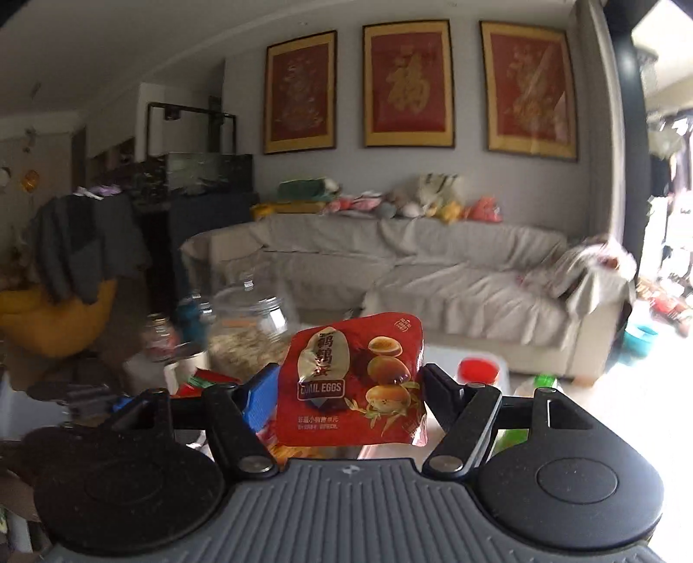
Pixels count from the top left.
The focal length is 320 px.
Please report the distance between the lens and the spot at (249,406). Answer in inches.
Roughly 4.0 in

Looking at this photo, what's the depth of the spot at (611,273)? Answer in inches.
Roughly 45.9 in

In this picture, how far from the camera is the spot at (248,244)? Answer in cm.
Roughly 229.7 cm

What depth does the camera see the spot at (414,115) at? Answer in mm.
Roughly 2057 mm

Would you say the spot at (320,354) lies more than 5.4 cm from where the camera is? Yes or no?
Yes

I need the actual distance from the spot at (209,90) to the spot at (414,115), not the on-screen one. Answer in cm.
Roughly 252.3 cm

